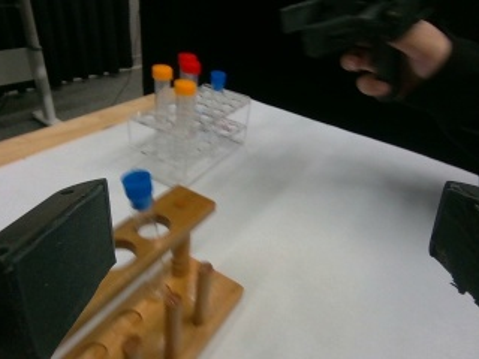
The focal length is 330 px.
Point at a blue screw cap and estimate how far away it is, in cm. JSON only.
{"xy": [136, 178], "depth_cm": 18.1}
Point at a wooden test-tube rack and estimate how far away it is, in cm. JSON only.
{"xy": [129, 337], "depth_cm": 21.4}
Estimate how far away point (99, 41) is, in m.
2.321
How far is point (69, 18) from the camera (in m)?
2.104
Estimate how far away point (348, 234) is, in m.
0.349
